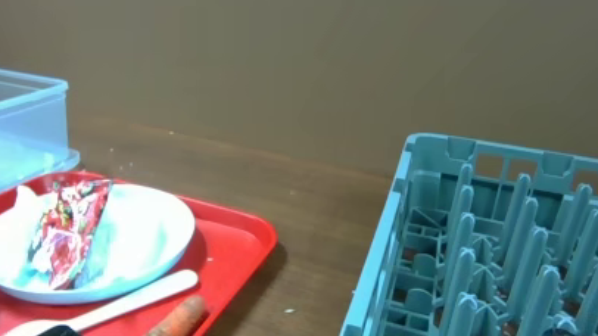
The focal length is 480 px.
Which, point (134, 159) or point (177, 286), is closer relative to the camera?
point (177, 286)

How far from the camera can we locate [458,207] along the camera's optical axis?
404 mm

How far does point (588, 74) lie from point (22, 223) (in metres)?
0.591

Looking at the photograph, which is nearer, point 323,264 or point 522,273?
point 522,273

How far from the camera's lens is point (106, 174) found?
1.976ft

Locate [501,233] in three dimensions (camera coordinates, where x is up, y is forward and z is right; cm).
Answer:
(-7.1, 50.9, 21.9)

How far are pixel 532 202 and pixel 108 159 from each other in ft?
1.700

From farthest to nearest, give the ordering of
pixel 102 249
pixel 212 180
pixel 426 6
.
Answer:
pixel 212 180 → pixel 426 6 → pixel 102 249

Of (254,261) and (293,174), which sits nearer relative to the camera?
(254,261)

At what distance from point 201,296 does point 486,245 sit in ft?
0.861

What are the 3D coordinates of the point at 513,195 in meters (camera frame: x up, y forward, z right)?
(-0.026, 0.452, 0.206)

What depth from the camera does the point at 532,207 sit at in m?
0.390

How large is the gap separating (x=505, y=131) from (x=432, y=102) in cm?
9.4

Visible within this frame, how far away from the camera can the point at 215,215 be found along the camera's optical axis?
504 millimetres

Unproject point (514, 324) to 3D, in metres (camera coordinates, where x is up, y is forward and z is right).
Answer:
(-0.126, 0.375, 0.173)

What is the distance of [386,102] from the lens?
2.002ft

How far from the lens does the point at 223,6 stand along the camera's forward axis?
2.137 feet

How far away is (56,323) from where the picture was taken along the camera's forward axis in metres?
0.351

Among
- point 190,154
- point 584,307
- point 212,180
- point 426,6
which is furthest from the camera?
point 190,154

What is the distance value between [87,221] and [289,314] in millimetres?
198

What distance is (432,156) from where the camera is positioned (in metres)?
0.509

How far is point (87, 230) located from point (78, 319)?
3.41 inches

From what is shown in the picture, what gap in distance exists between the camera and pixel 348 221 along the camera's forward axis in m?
0.531
